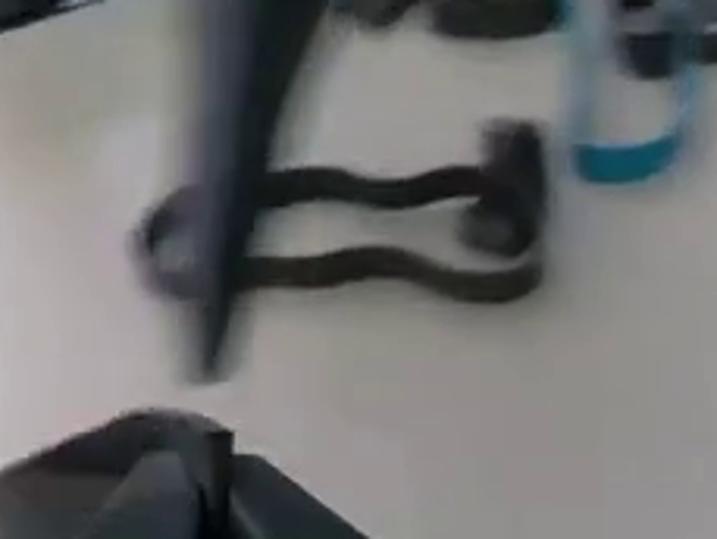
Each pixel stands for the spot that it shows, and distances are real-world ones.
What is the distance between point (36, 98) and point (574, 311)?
26.1 cm

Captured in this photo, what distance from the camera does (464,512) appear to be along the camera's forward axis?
0.970 feet

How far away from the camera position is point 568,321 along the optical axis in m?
0.348

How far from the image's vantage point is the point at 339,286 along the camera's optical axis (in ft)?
1.193

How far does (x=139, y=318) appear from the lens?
35.7cm

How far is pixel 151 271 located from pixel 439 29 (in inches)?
7.00

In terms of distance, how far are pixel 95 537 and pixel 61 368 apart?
0.273m

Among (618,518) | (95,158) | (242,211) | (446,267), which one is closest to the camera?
(242,211)

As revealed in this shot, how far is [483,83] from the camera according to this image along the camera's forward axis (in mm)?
444

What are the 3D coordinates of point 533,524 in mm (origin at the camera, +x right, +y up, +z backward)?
(46, -70, -293)

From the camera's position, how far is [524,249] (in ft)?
1.209

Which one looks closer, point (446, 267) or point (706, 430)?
point (706, 430)

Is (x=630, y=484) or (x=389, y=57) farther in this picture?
(x=389, y=57)

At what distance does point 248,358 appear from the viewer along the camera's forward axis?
34.1cm

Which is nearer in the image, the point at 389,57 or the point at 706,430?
the point at 706,430

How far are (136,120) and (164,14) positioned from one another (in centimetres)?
8.5

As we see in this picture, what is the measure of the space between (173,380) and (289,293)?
2.13 inches

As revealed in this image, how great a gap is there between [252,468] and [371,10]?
0.404 m

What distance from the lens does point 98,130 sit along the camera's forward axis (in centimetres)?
43.9

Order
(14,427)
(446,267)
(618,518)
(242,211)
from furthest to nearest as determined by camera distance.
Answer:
(446,267) > (14,427) > (618,518) > (242,211)

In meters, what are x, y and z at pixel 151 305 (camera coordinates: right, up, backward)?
(-0.074, -0.013, -0.361)

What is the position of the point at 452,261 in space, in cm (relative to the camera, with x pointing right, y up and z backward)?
(3.0, 0.2, -37.0)

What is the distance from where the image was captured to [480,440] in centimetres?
31.4
